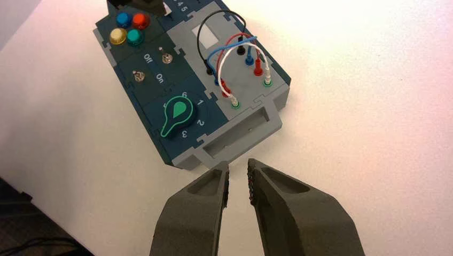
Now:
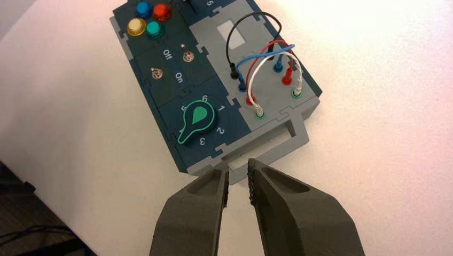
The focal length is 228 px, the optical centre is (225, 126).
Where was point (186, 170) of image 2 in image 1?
[171, 162]
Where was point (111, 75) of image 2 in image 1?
[99, 84]
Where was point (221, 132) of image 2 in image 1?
[201, 123]
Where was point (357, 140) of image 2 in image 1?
[332, 123]
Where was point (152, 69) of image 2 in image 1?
[134, 72]
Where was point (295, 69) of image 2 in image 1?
[263, 59]
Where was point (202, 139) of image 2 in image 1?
[184, 132]
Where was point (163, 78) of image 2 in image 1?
[145, 80]
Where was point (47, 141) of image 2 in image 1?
[41, 152]
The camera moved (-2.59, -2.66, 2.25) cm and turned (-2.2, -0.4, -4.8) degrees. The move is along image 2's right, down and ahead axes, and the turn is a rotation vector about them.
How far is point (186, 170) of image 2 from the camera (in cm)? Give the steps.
In image 1: (171, 162)
Lens distortion: small
With the camera's turn undone = (171, 162) rotated by (2.2, 0.4, 4.8) degrees = (171, 148)
Parallax in y = 148 - 170 = -22 px
Pixels from centre = 148 - 126 = 22 px
Depth = (focal length * move down - pixels from centre * move ahead) / parallax = (228 * (-2.66) - 22 * 2.25) / (-22) = (-606.48 - 49.5) / (-22) = -655.98 / (-22) = 29.8 cm
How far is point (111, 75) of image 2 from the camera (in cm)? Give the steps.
In image 1: (99, 84)
Lens distortion: small
With the camera's turn undone = (99, 84) rotated by (2.2, 0.4, 4.8) degrees = (104, 65)
Parallax in y = 65 - 75 = -10 px
Pixels from centre = 65 - 126 = -61 px
Depth = (focal length * move down - pixels from centre * move ahead) / parallax = (228 * (-2.66) - (-61) * 2.25) / (-10) = (-606.48 - (-137.25)) / (-10) = -469.23 / (-10) = 46.9 cm
